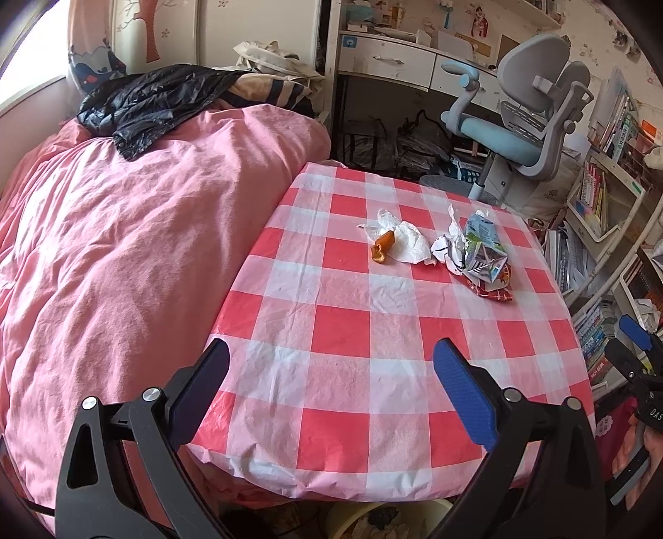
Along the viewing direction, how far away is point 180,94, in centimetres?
Somewhere near 46.9 centimetres.
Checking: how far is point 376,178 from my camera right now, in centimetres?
Point 376,178 sits about 46.1 centimetres away.
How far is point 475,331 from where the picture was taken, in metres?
0.256 metres or so.
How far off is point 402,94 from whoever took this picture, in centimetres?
I'd estimate 127.3 centimetres.
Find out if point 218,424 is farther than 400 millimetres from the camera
no
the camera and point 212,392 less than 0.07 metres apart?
no
